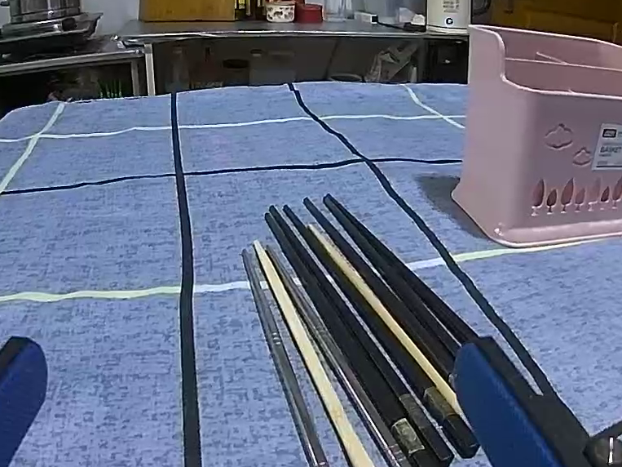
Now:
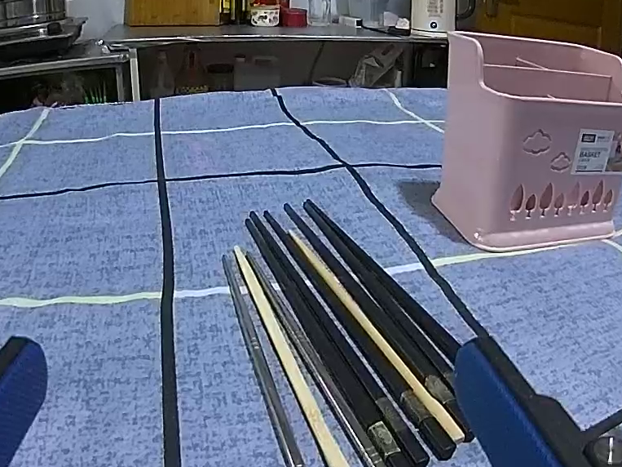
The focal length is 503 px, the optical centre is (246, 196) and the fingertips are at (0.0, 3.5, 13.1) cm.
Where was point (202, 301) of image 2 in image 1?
[222, 295]
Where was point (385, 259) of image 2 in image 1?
[407, 254]
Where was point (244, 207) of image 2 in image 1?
[263, 201]
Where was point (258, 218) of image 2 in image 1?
[278, 212]
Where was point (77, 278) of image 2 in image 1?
[94, 272]
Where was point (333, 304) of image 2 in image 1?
[355, 298]
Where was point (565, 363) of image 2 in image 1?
[588, 360]
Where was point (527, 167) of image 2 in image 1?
[548, 162]
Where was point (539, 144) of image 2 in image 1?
[561, 138]
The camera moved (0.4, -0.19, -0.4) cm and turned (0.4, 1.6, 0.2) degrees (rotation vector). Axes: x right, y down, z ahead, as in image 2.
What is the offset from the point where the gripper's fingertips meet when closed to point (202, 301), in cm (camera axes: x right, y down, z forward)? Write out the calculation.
Match in image 1: (222, 295)
Lens distortion: small
With the camera's turn undone = (222, 295) rotated by (-0.4, -1.6, -0.2) degrees = (208, 299)
Disparity in x = 208 - 202 = 6 px, too small to triangulate
Estimated depth ≈ 27.9 cm
Right of the camera = (x - centre x) * depth / focal length = (202 - 246) * 27.9 / 503 = -2.4 cm
Down from the camera = (y - centre y) * depth / focal length = (301 - 196) * 27.9 / 503 = 5.8 cm
Offset = (right, down, depth) - fingertips = (-2.4, 5.8, 27.9) - (0.0, 3.5, 13.1) = (-2.4, 2.3, 14.8) cm
Is that point where the fingertips would close? no
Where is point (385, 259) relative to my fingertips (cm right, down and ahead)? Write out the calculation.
Match in image 1: (407, 254)
Lens distortion: small
With the camera's turn undone = (407, 254) rotated by (-0.4, -1.6, -0.2) degrees = (392, 257)
Disparity in x = 392 - 385 = 7 px, too small to triangulate
Estimated depth ≈ 31.4 cm
Right of the camera ≈ 9.0 cm
Down from the camera ≈ 4.0 cm
Offset = (right, down, depth) - fingertips = (9.0, 4.0, 31.4) - (0.0, 3.5, 13.1) = (9.0, 0.5, 18.3) cm
Is that point where the fingertips would close? no
